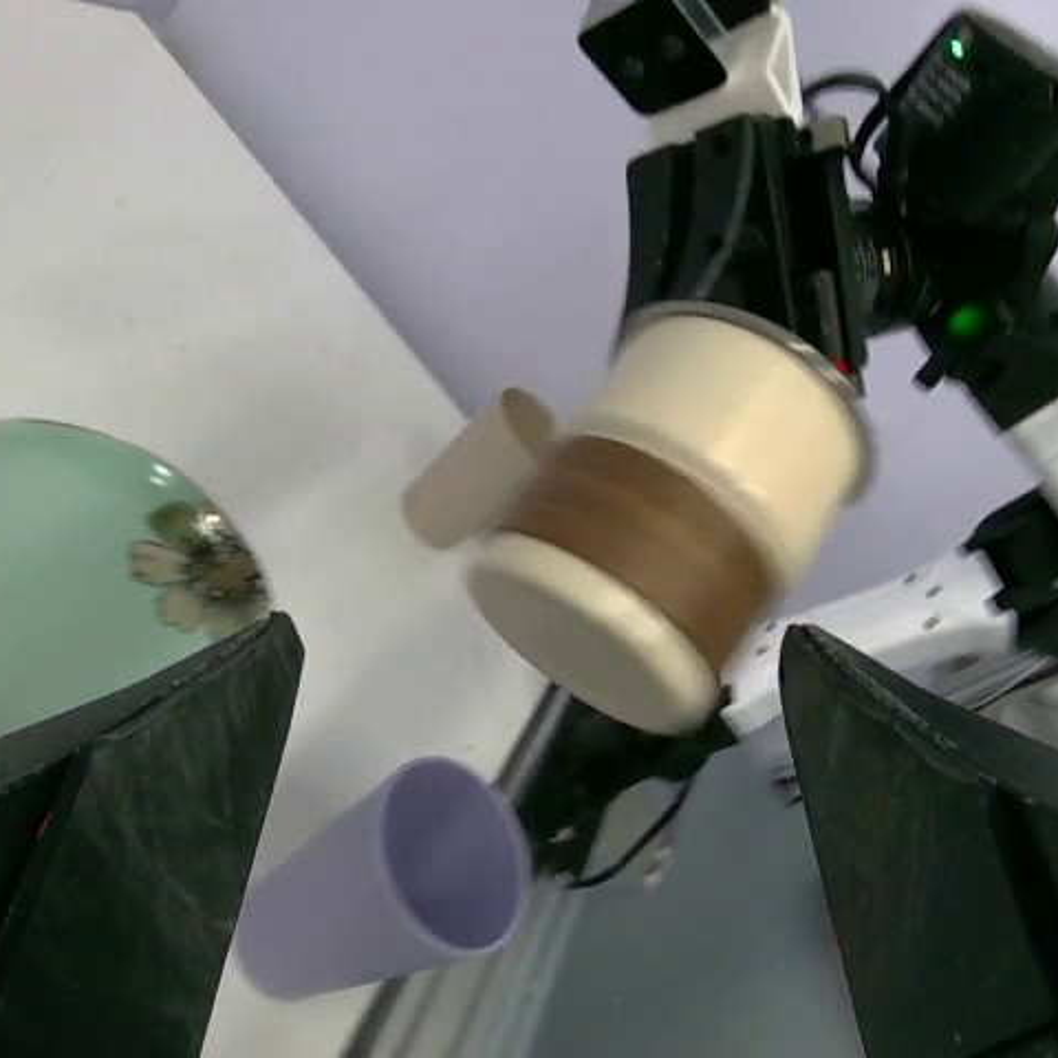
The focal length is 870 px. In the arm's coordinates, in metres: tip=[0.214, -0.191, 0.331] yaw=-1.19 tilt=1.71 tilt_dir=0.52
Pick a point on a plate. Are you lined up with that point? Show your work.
Plate: at (25, 563)
Spot straight below the gripper: left of the picture
Gap right in the picture ≈ -0.067 m, ignoring height (the point only appears right of the landing spot because of the viewpoint)
Gap up in the picture ≈ 0.210 m
Picture right, in the arm's axes = (cos(yaw), sin(yaw)) = (cos(-1.19), sin(-1.19)) = (0.372, -0.928)
Picture up, in the arm's axes = (-sin(yaw), cos(yaw)) = (0.928, 0.372)
Move = gap right × picture right + gap up × picture up = -0.067 × (0.372, -0.928) + 0.210 × (0.928, 0.372) = (0.170, 0.140) m
New position = tip + move = (0.214, -0.191) + (0.170, 0.140) = (0.384, -0.051) m
Distance to move = √(0.170² + 0.140²) = 0.220 m
Lined up (within 0.02 m)? 0.220 ≥ 0.02, so no
